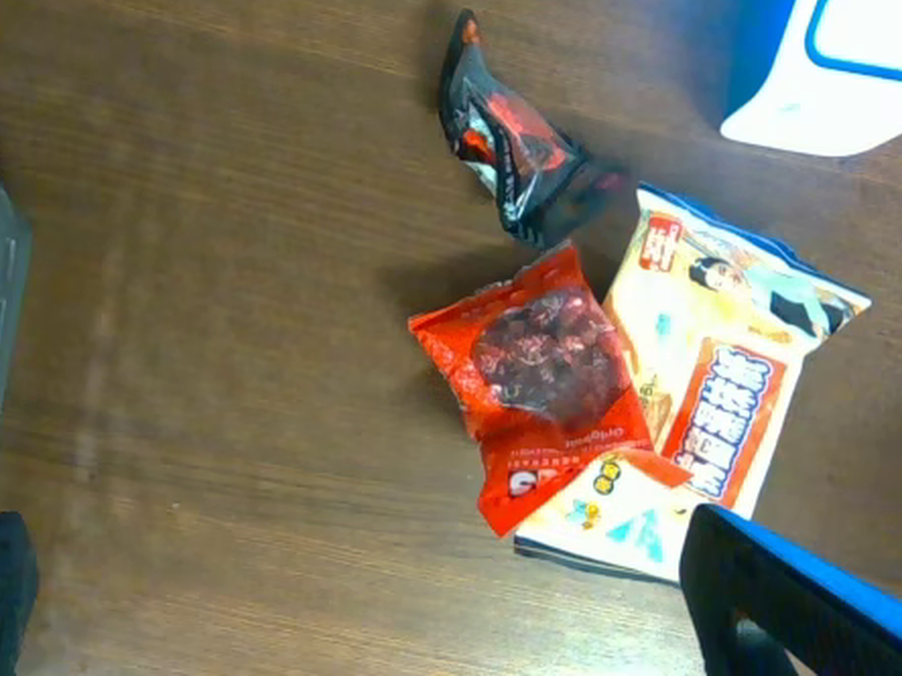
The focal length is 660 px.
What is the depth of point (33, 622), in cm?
38.7
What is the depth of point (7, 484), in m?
0.386
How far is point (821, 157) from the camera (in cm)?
40.0
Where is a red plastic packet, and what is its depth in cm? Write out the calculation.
Position in the image: (521, 344)
Edges: (484, 290), (574, 476)
Size in pixels = sqrt((574 - 484)**2 + (476 - 290)**2) = 207 px
Real size ~ 11.3 cm
Depth = focal length * real size / size in pixels = 660 * 11.3 / 207 = 36.0 cm
